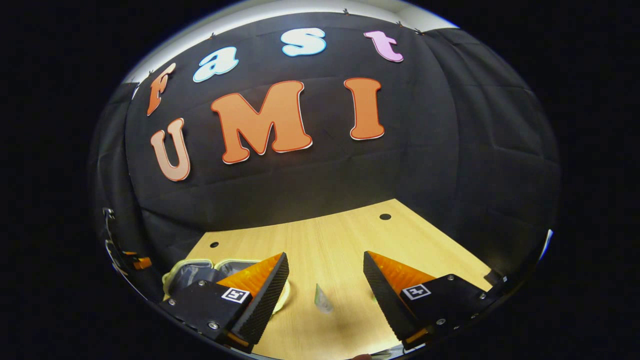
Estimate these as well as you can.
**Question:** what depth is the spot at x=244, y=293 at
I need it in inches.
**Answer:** 2.6 inches

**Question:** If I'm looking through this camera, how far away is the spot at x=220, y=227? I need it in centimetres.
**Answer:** 69.1 centimetres

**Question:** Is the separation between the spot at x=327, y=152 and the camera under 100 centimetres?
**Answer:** Yep

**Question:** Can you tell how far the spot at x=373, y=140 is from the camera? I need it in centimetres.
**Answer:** 62.0 centimetres

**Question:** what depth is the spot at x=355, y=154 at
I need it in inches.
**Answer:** 25.0 inches

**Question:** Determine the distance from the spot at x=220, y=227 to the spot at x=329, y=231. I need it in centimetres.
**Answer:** 55.9 centimetres

